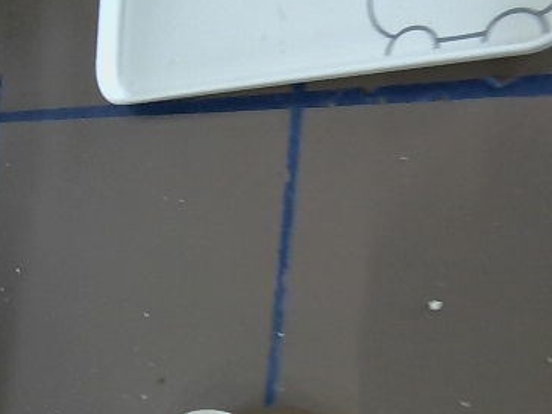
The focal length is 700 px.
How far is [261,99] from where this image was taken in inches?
17.35

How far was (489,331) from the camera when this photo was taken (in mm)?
315

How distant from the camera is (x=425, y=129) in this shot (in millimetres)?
351

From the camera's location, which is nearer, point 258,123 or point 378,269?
point 378,269

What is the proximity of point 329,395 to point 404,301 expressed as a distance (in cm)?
7.3

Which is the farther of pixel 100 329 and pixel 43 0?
pixel 43 0

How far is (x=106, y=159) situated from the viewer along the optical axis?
1.847 ft

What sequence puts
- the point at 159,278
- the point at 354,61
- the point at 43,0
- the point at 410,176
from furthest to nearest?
the point at 43,0, the point at 159,278, the point at 354,61, the point at 410,176

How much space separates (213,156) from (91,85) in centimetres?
17.0

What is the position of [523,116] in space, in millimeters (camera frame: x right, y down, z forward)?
(112, -41, 314)

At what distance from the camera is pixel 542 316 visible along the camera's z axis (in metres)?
0.30

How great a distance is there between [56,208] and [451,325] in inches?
15.50

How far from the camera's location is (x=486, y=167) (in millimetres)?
325

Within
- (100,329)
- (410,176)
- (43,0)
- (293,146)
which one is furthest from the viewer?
(43,0)

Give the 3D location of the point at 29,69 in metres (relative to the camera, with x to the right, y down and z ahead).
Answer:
(-0.222, -0.124, 0.667)

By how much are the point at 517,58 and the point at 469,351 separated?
0.14m

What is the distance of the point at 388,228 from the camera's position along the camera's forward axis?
0.36 m

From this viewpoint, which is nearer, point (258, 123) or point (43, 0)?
point (258, 123)

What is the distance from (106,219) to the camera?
0.56 m

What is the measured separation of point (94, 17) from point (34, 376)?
0.31 metres

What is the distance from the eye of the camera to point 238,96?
0.46 meters

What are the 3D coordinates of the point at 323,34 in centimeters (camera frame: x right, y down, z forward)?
(2.7, -9.8, 40.4)

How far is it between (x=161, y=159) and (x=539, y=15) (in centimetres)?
28.6
